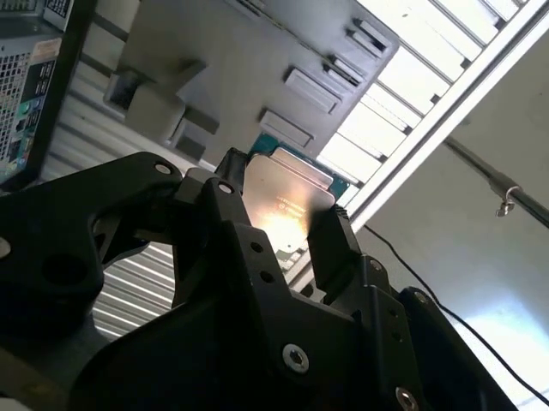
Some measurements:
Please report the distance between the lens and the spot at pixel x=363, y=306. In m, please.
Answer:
0.094m
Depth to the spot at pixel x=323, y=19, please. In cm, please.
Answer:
30.4cm
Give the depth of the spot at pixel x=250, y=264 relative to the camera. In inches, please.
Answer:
3.1in
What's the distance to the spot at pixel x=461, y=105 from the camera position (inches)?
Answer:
13.7in
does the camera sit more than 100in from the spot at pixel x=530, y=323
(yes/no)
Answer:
no
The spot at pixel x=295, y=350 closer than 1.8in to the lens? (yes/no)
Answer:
no
